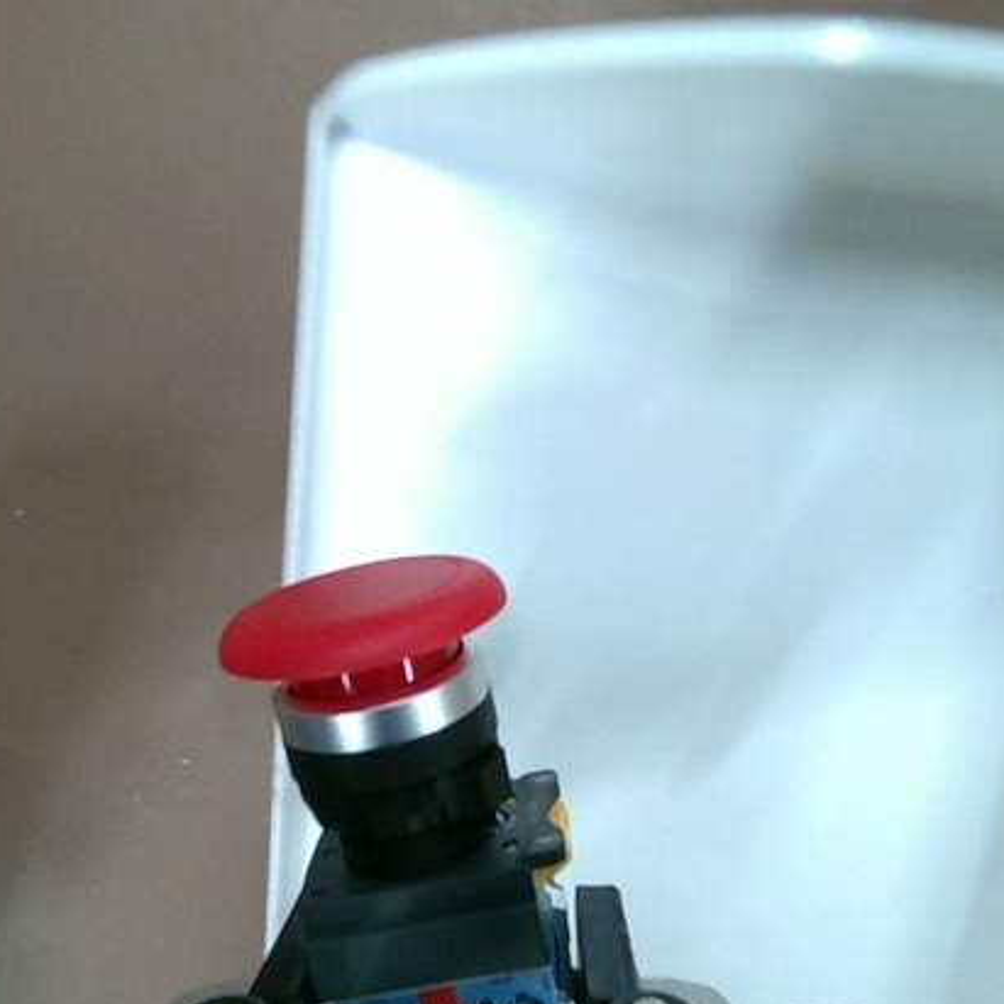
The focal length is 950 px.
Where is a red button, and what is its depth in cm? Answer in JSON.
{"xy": [365, 626], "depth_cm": 12.6}
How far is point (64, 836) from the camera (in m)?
0.367
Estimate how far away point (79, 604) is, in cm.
34.6
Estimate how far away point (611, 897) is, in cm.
15.2
